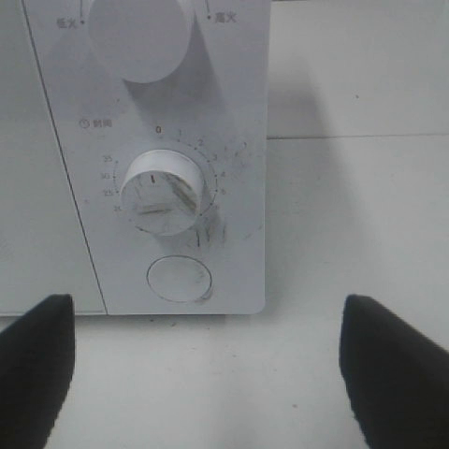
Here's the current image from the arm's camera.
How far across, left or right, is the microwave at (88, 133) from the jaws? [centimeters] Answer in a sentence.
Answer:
Taken left-right from the claw, the microwave at (88, 133) is located 5.2 cm to the left.
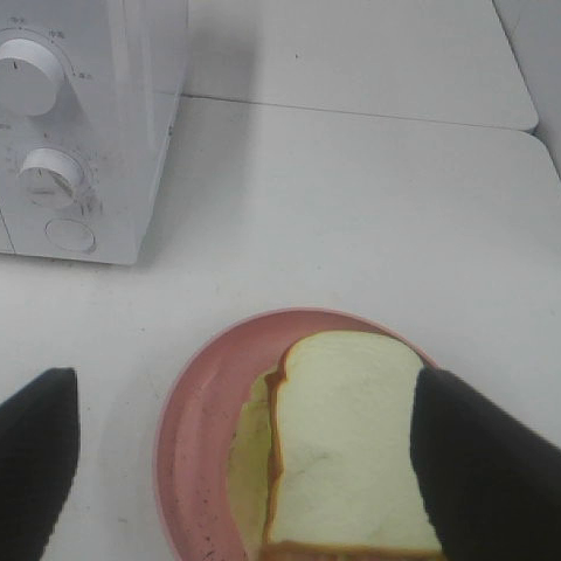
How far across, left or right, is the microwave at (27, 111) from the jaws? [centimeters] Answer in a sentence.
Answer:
Taken left-right from the claw, the microwave at (27, 111) is located 11.7 cm to the left.
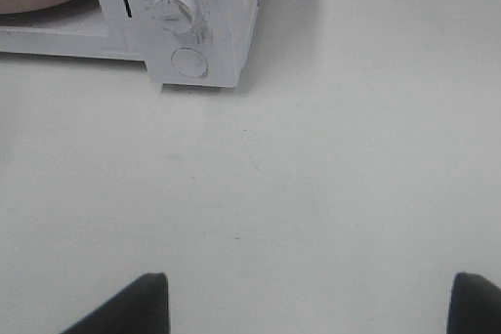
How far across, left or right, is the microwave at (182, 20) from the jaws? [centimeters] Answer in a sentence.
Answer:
Taken left-right from the claw, the microwave at (182, 20) is located 10.9 cm to the left.
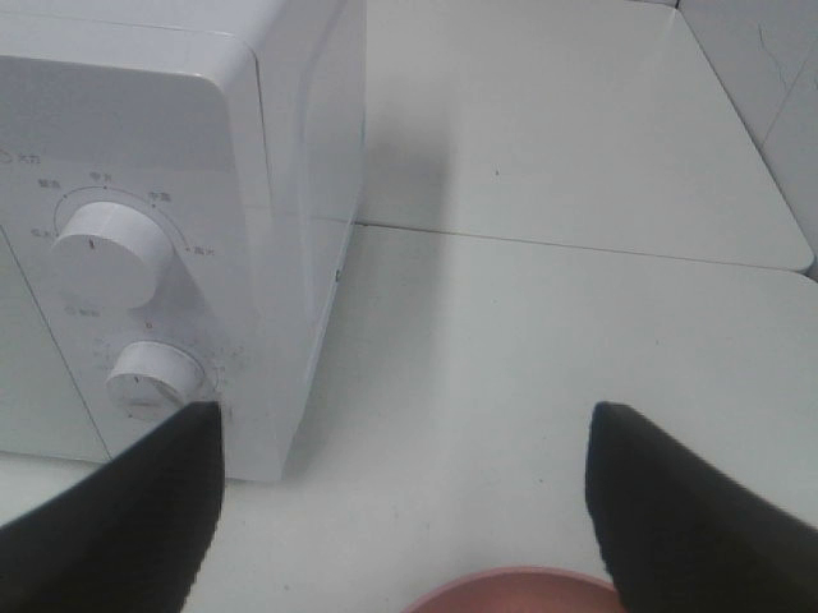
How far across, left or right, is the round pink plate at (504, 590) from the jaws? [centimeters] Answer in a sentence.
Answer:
Taken left-right from the claw, the round pink plate at (504, 590) is located 4.9 cm to the right.
